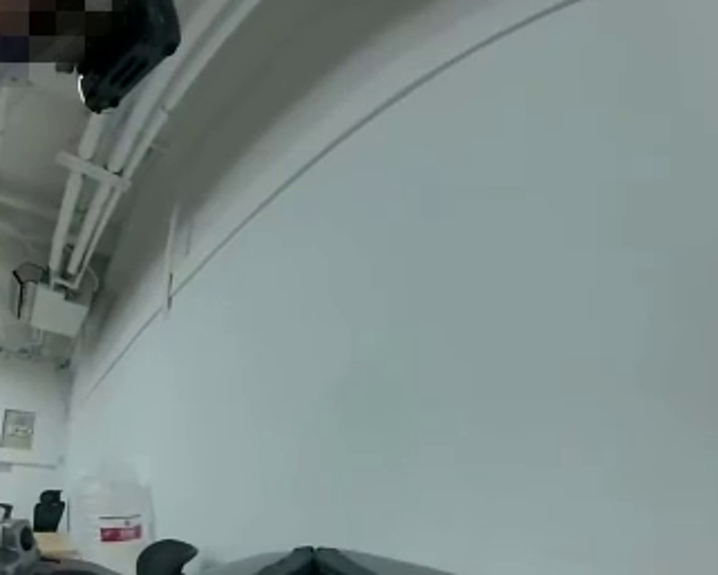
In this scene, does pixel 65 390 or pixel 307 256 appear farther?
pixel 65 390

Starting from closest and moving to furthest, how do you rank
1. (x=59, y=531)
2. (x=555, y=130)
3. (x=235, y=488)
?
(x=555, y=130)
(x=235, y=488)
(x=59, y=531)

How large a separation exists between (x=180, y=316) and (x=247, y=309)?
549mm

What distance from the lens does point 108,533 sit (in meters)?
0.82

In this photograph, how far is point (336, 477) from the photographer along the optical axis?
1.814 ft

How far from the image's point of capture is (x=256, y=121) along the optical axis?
1.44 metres

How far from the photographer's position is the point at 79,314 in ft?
8.42

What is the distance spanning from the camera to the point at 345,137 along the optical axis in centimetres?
94.0

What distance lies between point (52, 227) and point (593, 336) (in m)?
3.56

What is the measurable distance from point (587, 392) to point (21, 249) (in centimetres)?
381.3

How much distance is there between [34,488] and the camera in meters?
2.85

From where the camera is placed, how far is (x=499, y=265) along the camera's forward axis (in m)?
0.53

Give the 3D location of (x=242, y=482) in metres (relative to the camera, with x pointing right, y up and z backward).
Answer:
(-0.290, -0.477, -0.710)

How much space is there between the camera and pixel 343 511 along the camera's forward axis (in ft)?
1.69

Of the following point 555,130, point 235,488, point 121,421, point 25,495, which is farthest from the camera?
point 25,495

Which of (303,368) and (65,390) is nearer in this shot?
(303,368)

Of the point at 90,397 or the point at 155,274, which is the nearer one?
the point at 155,274

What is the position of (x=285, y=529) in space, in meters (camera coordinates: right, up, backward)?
(-0.149, -0.501, -0.572)

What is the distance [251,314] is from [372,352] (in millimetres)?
453

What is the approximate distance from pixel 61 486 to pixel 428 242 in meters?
5.64

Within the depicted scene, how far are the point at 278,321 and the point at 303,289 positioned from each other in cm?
10.5

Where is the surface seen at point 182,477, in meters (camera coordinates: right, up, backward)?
(-0.596, -0.614, -0.906)

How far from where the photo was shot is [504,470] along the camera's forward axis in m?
0.40
